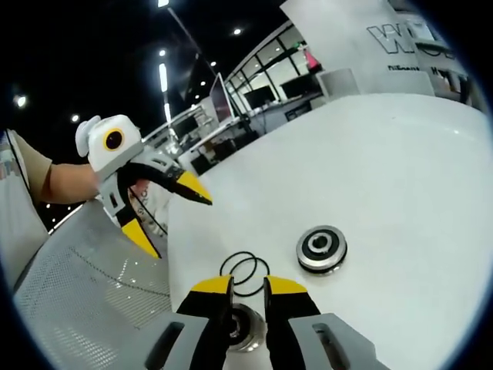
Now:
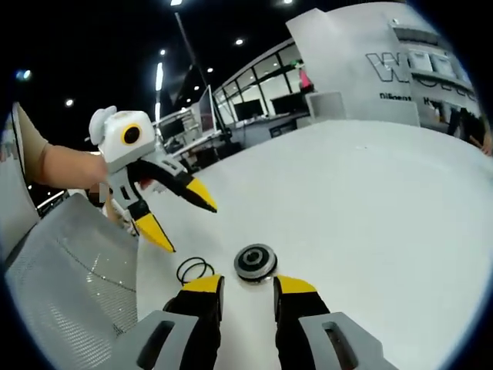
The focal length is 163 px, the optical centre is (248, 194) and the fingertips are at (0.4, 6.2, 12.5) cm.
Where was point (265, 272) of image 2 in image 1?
[335, 261]
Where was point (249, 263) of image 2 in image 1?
[316, 250]
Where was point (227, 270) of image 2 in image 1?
[285, 262]
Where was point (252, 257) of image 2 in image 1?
[318, 242]
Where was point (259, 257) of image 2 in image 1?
[327, 242]
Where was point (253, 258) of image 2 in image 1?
[320, 244]
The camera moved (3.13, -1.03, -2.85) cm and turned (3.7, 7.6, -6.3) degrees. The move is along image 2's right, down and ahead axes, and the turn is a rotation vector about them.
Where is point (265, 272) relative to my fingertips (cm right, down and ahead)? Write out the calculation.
Match in image 1: (335, 261)
Lens distortion: too large to triangulate
Depth ≈ 13.6 cm
Right of the camera ≈ 1.5 cm
Down from the camera ≈ 7.1 cm
Offset = (right, down, depth) − fingertips = (1.5, 7.1, 13.6) − (0.4, 6.2, 12.5) = (1.1, 0.9, 1.1) cm
Would closing now pinch that exact spot? maybe
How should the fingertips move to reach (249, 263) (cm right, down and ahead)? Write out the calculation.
Match in image 1: (316, 250)
Lens distortion: too large to triangulate
Depth ≈ 14.5 cm
Right of the camera ≈ 0.1 cm
Down from the camera ≈ 6.5 cm
Offset = (right, down, depth) − fingertips = (0.1, 6.5, 14.5) − (0.4, 6.2, 12.5) = (-0.3, 0.3, 2.0) cm
Would closing now pinch that exact spot? no
